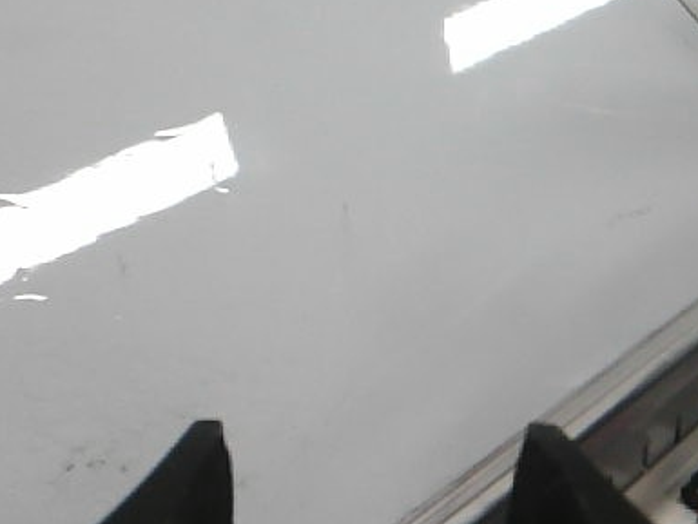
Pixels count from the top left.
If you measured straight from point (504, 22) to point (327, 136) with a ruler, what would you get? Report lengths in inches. About 6.4 in apart.
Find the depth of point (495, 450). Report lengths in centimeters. 40.4 cm or so.
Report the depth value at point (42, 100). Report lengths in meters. 0.401 m from the camera.
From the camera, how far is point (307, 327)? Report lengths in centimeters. It's roughly 39.8 cm from the lens.
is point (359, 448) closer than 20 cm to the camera no
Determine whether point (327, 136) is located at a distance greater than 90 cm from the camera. no
